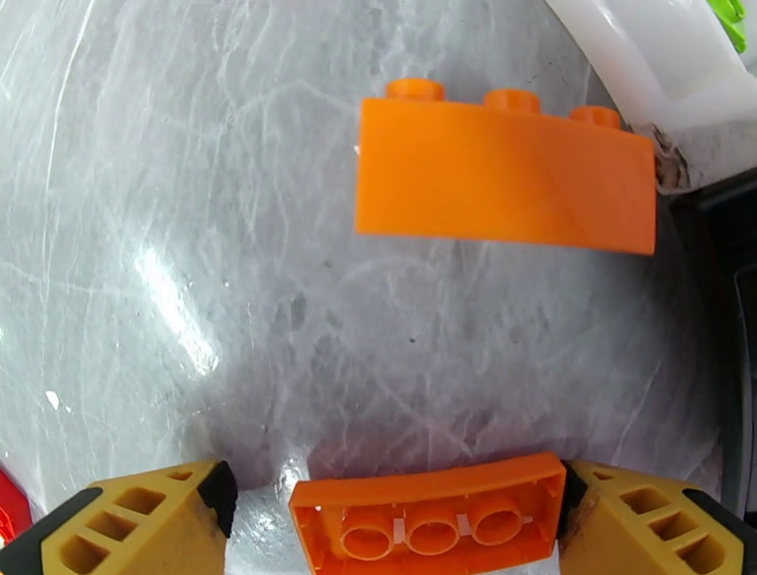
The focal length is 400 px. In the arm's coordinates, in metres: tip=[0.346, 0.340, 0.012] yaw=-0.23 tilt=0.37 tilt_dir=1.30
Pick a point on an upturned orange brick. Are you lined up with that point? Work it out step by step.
Upturned orange brick: pixel (426, 520)
Spot straight below the gripper: (398, 486)
Gap right in the picture ≈ 0.007 m
Gap up in the picture ≈ -0.002 m
Picture right, in the arm's axes = (cos(yaw), sin(yaw)) = (cos(-0.23), sin(-0.23)) = (0.974, -0.228)
Picture up, in the arm's axes = (-sin(yaw), cos(yaw)) = (0.228, 0.974)
Move = gap right × picture right + gap up × picture up = 0.007 × (0.974, -0.228) + (-0.002) × (0.228, 0.974) = (0.006, -0.004) m
Goal = tip + move = (0.346, 0.340) + (0.006, -0.004) = (0.352, 0.336) m
Distance to move = √(0.006² + (-0.004)²) = 0.007 m
Lined up (within 0.02 m)? 0.007 < 0.02, so yes
